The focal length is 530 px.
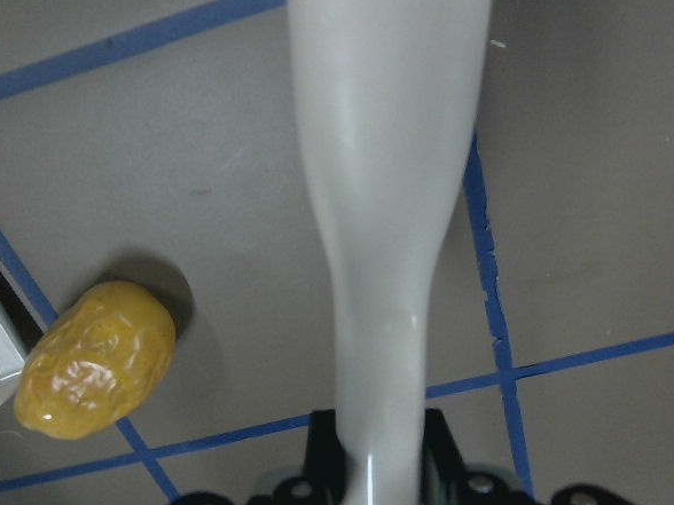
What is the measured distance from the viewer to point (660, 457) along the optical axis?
0.361 meters

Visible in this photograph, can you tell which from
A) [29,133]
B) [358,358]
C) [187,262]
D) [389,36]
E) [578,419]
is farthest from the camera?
[578,419]

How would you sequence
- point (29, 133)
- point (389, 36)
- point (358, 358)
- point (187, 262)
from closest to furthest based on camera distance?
point (389, 36)
point (358, 358)
point (29, 133)
point (187, 262)

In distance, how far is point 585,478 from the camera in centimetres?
37.1

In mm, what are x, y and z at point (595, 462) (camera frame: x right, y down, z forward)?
(177, 144, 363)

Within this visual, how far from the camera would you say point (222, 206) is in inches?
10.33

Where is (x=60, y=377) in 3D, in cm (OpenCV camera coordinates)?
(-13.4, 6.0, 25.7)

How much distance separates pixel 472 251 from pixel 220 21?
164 mm

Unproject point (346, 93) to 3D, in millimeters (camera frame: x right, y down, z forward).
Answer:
(2, -33, 110)

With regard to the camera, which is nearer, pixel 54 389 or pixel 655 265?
pixel 54 389

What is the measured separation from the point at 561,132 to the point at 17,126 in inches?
9.84

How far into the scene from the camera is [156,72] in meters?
0.230

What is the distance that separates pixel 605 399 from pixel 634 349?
41 mm

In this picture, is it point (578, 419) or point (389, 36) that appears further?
point (578, 419)

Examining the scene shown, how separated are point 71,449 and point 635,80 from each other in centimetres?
38.8

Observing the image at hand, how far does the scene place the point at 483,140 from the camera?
0.248 meters

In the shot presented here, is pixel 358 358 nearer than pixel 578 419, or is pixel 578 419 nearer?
pixel 358 358

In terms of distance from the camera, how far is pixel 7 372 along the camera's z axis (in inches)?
12.26

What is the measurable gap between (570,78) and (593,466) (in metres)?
0.271

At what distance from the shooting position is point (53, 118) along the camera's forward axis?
23.9 centimetres

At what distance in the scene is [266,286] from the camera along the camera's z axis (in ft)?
0.942

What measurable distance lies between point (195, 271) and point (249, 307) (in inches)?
1.39

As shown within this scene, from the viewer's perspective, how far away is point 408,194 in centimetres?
11.7
